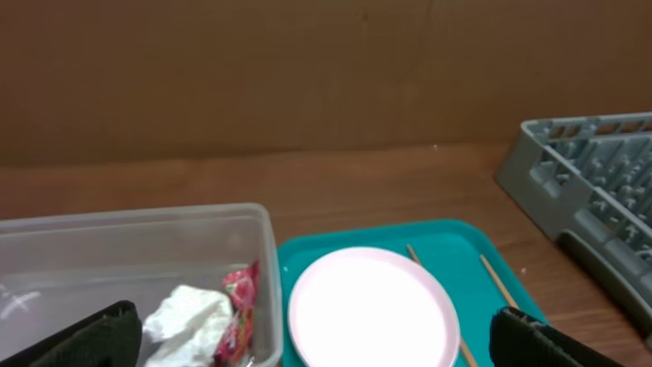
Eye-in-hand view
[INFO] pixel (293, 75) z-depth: 58 centimeters.
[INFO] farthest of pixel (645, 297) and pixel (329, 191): Pixel (329, 191).
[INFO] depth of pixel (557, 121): 62 centimeters.
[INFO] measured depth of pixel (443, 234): 53 centimeters.
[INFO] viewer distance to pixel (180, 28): 50 centimeters.
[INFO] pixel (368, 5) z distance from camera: 53 centimeters.
